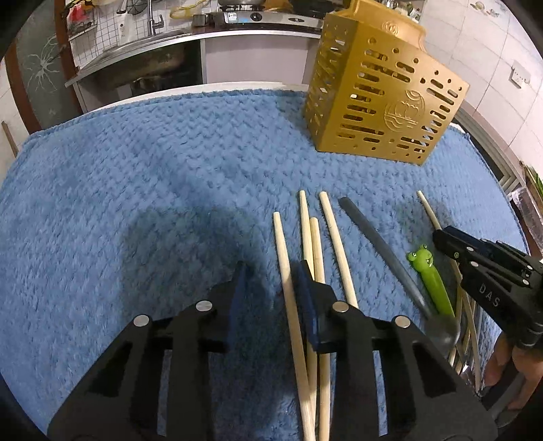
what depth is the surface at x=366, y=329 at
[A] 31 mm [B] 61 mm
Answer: [B]
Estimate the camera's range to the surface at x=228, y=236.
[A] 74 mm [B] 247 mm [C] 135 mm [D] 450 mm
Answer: [C]
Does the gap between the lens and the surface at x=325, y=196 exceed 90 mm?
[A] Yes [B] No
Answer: [A]
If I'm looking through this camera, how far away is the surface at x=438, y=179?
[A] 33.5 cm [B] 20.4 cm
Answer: [B]
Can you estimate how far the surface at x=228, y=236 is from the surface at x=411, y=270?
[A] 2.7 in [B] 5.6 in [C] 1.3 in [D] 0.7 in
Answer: [B]
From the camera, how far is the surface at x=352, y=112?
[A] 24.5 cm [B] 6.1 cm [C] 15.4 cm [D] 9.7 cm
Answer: [C]
